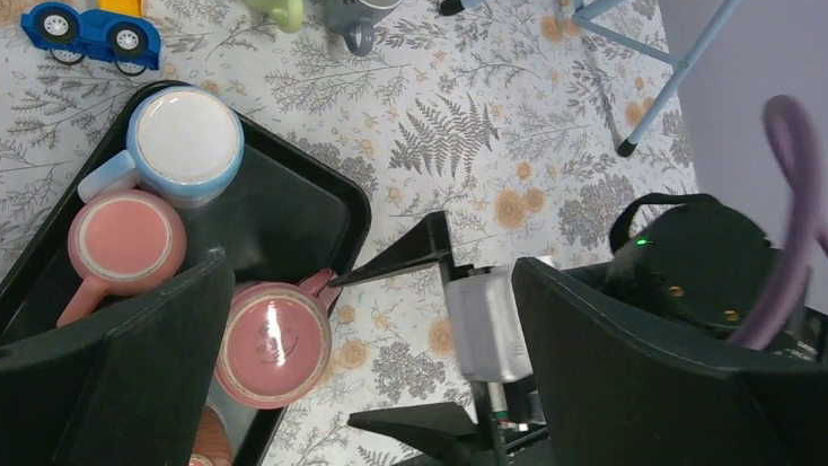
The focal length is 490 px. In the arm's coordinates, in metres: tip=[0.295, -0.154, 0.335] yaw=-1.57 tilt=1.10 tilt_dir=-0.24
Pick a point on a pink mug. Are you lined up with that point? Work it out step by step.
Pink mug: at (272, 365)
Going straight down, the gripper lands at: (225, 277)
Error right in the image ≈ 0.018 m
Error up in the image ≈ -0.061 m
Image right, in the arm's axes = (cos(yaw), sin(yaw)) = (cos(-1.57), sin(-1.57)) = (0.001, -1.000)
Image up, in the arm's axes = (-sin(yaw), cos(yaw)) = (1.000, 0.001)
Move = error right × image right + error up × image up = 0.018 × (0.001, -1.000) + (-0.061) × (1.000, 0.001) = (-0.061, -0.018) m
Target = tip + move = (0.295, -0.154) + (-0.061, -0.018) = (0.234, -0.172) m
Length of the move = √((-0.061)² + (-0.018)²) = 0.064 m
Lined up (within 0.02 m)? 0.064 ≥ 0.02, so no
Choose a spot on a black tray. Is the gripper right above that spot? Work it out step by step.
Black tray: at (289, 218)
Going straight down, the gripper lands at: (225, 277)
Error right in the image ≈ 0.055 m
Error up in the image ≈ 0.057 m
Image right, in the arm's axes = (cos(yaw), sin(yaw)) = (cos(-1.57), sin(-1.57)) = (0.001, -1.000)
Image up, in the arm's axes = (-sin(yaw), cos(yaw)) = (1.000, 0.001)
Move = error right × image right + error up × image up = 0.055 × (0.001, -1.000) + 0.057 × (1.000, 0.001) = (0.057, -0.055) m
Target = tip + move = (0.295, -0.154) + (0.057, -0.055) = (0.352, -0.209) m
Length of the move = √(0.057² + (-0.055)²) = 0.079 m
Lined up (within 0.02 m)? 0.079 ≥ 0.02, so no
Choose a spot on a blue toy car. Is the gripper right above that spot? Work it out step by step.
Blue toy car: at (106, 36)
Going straight down, the gripper lands at: (225, 277)
Error right in the image ≈ -0.108 m
Error up in the image ≈ 0.182 m
Image right, in the arm's axes = (cos(yaw), sin(yaw)) = (cos(-1.57), sin(-1.57)) = (0.001, -1.000)
Image up, in the arm's axes = (-sin(yaw), cos(yaw)) = (1.000, 0.001)
Move = error right × image right + error up × image up = -0.108 × (0.001, -1.000) + 0.182 × (1.000, 0.001) = (0.182, 0.108) m
Target = tip + move = (0.295, -0.154) + (0.182, 0.108) = (0.477, -0.046) m
Length of the move = √(0.182² + 0.108²) = 0.212 m
Lined up (within 0.02 m)? 0.212 ≥ 0.02, so no
